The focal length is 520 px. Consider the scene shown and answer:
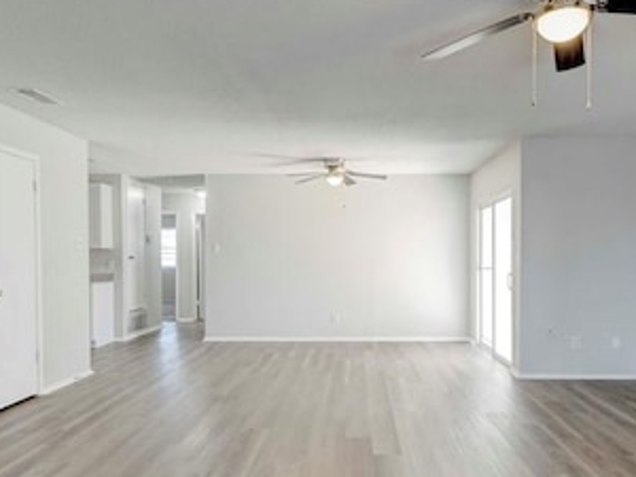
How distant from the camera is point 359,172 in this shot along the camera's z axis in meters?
7.29

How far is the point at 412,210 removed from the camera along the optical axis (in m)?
7.64

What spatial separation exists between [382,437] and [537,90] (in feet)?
8.92

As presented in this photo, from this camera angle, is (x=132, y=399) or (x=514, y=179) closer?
(x=132, y=399)

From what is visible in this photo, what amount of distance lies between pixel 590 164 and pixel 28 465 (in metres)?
5.39

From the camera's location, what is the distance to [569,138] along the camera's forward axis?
17.1 feet

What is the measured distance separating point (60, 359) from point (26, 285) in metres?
0.91

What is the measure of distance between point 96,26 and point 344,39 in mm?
1291

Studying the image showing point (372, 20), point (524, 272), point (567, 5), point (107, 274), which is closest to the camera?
point (567, 5)

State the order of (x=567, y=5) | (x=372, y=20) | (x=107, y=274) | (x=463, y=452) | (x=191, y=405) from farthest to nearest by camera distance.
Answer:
(x=107, y=274)
(x=191, y=405)
(x=463, y=452)
(x=372, y=20)
(x=567, y=5)

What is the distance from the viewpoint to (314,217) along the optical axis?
7747 millimetres

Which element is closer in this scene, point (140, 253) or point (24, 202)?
point (24, 202)

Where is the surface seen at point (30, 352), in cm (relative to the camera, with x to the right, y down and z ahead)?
(-249, 102, 464)

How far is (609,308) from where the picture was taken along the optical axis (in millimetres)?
5114

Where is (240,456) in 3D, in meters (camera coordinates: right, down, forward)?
(-0.47, 1.37, 3.19)

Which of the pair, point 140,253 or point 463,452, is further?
point 140,253

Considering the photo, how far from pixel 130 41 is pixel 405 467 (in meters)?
2.88

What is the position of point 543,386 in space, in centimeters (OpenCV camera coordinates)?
(219, 144, 480)

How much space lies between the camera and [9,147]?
14.5ft

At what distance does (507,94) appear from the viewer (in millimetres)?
3853

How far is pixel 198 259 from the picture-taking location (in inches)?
415

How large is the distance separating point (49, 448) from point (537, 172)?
15.9 ft

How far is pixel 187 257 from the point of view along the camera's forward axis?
10397 mm
